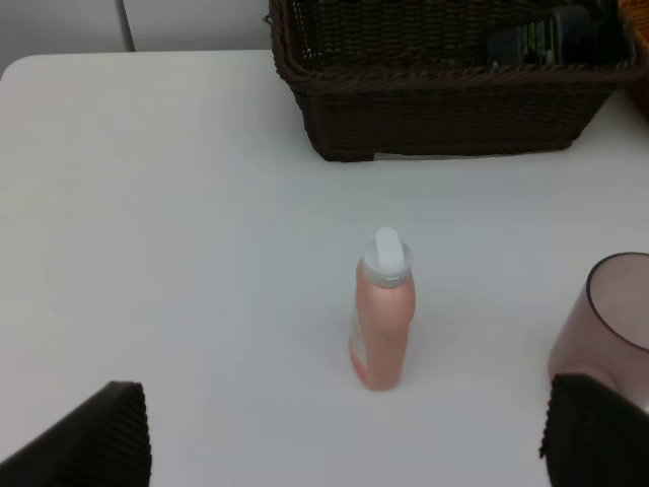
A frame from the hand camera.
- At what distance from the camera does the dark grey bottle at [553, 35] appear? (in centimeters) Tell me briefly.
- It's 49.0 centimeters away.
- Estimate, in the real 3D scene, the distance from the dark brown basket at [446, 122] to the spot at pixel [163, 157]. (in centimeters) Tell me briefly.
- Just about 24.2 centimeters.
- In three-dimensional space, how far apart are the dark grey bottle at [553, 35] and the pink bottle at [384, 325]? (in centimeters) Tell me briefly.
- Just about 29.5 centimeters.
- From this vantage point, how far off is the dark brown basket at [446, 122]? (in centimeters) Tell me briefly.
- I'd say 49.7 centimeters.
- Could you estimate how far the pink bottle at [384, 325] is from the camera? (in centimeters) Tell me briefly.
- The pink bottle at [384, 325] sits about 34.4 centimeters away.
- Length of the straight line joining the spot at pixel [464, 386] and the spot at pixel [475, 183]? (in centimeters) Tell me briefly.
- About 19.3 centimeters, straight-line.
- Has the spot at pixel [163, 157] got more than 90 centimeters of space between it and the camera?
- no
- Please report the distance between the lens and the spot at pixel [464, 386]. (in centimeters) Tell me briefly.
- 40.7 centimeters or so.
